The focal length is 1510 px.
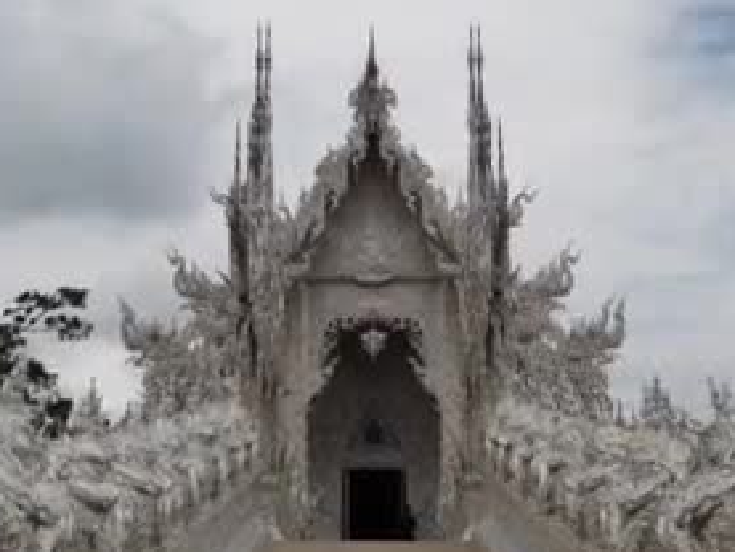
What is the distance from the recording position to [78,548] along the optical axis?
5.90 m

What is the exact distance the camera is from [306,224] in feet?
49.5

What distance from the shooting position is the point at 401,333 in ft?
52.4

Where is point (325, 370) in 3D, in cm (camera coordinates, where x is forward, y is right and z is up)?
(1518, -43, -94)

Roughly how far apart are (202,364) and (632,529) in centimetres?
880

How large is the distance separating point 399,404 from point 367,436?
20.8 inches

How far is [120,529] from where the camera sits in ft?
21.4

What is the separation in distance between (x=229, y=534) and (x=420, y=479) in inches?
244

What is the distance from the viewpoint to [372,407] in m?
17.0

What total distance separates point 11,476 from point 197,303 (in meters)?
9.87

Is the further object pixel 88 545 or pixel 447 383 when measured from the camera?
pixel 447 383

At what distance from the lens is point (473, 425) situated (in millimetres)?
14949

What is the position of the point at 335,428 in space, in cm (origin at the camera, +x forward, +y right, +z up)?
(1697, -36, -171)

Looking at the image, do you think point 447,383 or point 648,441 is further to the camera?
point 447,383

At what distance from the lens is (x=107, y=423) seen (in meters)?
8.59

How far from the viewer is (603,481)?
294 inches

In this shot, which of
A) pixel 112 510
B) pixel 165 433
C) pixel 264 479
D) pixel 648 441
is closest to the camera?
pixel 112 510

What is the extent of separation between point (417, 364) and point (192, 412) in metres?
3.73

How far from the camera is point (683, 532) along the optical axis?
5200 millimetres

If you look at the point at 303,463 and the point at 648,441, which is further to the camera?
the point at 303,463

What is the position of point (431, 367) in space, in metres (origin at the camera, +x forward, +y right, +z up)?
(15.31, 0.64, -0.92)

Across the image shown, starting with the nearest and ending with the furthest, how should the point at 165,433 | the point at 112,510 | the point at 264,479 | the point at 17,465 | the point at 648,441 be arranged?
the point at 17,465
the point at 112,510
the point at 648,441
the point at 165,433
the point at 264,479

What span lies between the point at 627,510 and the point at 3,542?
2670 mm
